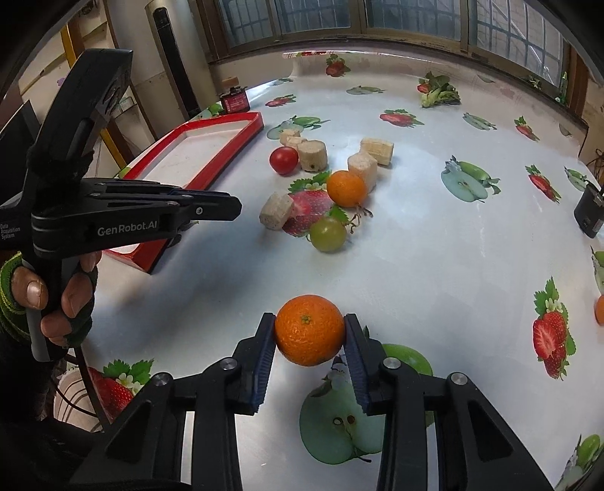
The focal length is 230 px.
Operator: Distance of the spot at pixel x=473, y=212 relative to the spot at pixel x=203, y=333 in mm?
Robot: 268 millimeters
Operator: If I'm looking through this camera, how far away is the spot at pixel x=303, y=396 in mm?
Robot: 127 millimeters
Operator: Which is closer to the camera if you compare the spot at pixel x=473, y=212 and the spot at pixel x=302, y=83?
Robot: the spot at pixel x=473, y=212
Operator: Can you tell how much farther the camera is from the spot at pixel x=214, y=239 than from the spot at pixel x=203, y=333 in mm?
Robot: 53 millimeters
Operator: What's the z-distance of the spot at pixel x=329, y=244 from the camera in mm?
Robot: 172 millimeters
Operator: In this picture, how far from the camera is the spot at pixel x=256, y=82 in mm?
Robot: 1454 millimeters
Operator: distance the spot at pixel x=329, y=244 and the spot at pixel x=302, y=83
Use mm.
Robot: 586 millimeters
